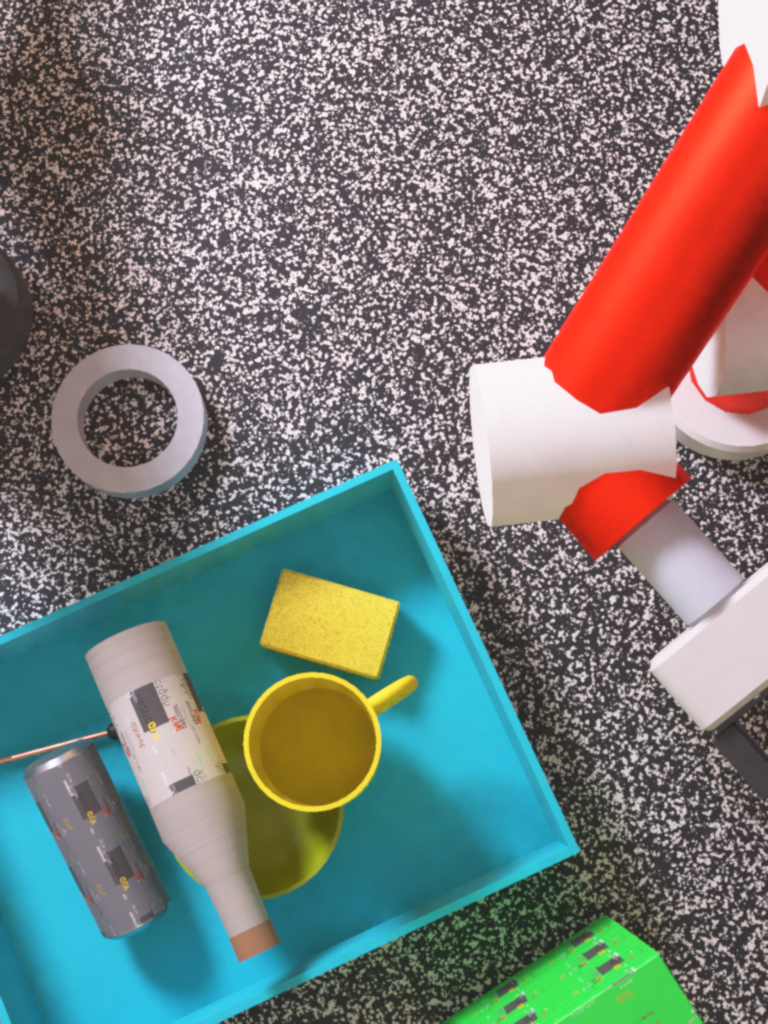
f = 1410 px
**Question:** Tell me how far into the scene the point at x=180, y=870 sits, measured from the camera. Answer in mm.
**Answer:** 1030 mm

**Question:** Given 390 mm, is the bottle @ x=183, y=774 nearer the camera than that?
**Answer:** no

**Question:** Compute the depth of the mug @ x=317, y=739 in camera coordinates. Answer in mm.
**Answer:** 997 mm

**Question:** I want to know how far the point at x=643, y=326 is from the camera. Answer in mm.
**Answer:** 821 mm

